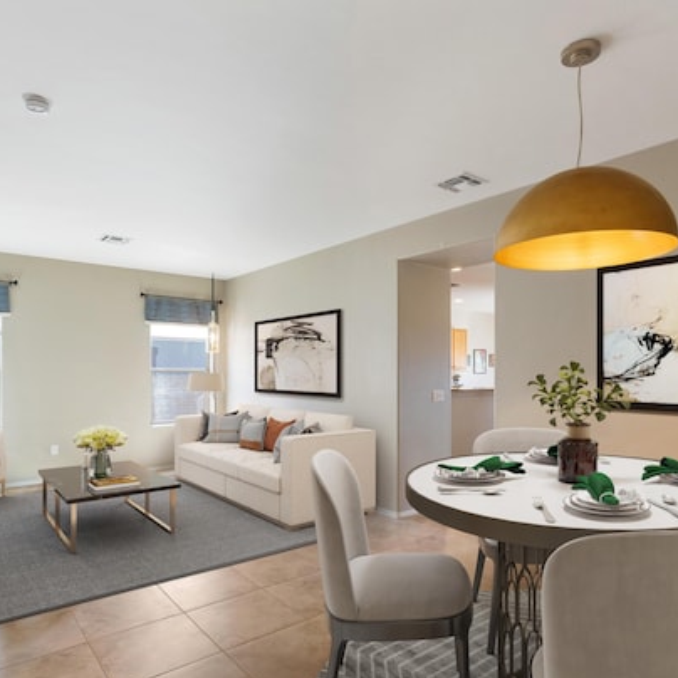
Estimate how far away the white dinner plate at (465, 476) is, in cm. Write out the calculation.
Edge pixels: (433, 474), (505, 480)
Real size: about 25.8 cm
Size in the image = sqrt((505 - 433)^2 + (480 - 474)^2) = 72 px
Focal length: about 520 px
Depth = focal length * real size / size in the image = 520 * 25.8 / 72 = 186.3 cm
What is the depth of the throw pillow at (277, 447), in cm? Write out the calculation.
Edge pixels: (303, 420), (273, 461)
Real size: about 46.9 cm
Size in the image = sqrt((303 - 273)^2 + (461 - 420)^2) = 51 px
Depth = focal length * real size / size in the image = 520 * 46.9 / 51 = 478.2 cm
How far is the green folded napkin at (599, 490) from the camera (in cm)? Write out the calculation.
Edge pixels: (578, 477), (619, 502)
Real size: about 14.1 cm
Size in the image = sqrt((619 - 578)^2 + (502 - 477)^2) = 48 px
Depth = focal length * real size / size in the image = 520 * 14.1 / 48 = 152.8 cm
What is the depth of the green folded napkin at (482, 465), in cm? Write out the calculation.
Edge pixels: (438, 465), (523, 467)
Real size: about 34.1 cm
Size in the image = sqrt((523 - 438)^2 + (467 - 465)^2) = 85 px
Depth = focal length * real size / size in the image = 520 * 34.1 / 85 = 208.6 cm
